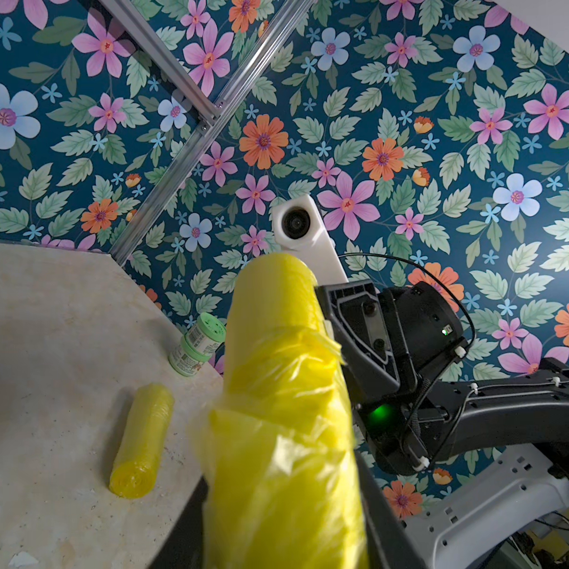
Input: Hey, how wide's the yellow roll at 133,475? In meters, please.
Output: ~0.050 m
